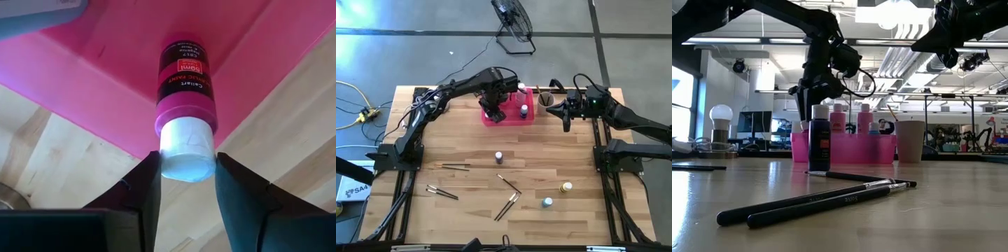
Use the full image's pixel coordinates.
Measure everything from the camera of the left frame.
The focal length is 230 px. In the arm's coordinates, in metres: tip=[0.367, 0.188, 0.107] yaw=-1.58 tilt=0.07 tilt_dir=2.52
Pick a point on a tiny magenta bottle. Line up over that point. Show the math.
Tiny magenta bottle: at (184, 83)
Going straight down, the gripper lands at: (188, 167)
Error right in the picture ≈ -0.002 m
Error up in the picture ≈ 0.035 m
Picture right, in the arm's axes = (cos(yaw), sin(yaw)) = (cos(-1.58), sin(-1.58)) = (-0.009, -1.000)
Picture up, in the arm's axes = (-sin(yaw), cos(yaw)) = (1.000, -0.009)
Move = error right × picture right + error up × picture up = -0.002 × (-0.009, -1.000) + 0.035 × (1.000, -0.009) = (0.035, 0.002) m
Goal = tip + move = (0.367, 0.188) + (0.035, 0.002) = (0.402, 0.190) m
Distance to move = √(0.035² + 0.002²) = 0.035 m
Lined up already (within 0.02 m)? 0.035 ≥ 0.02, so no
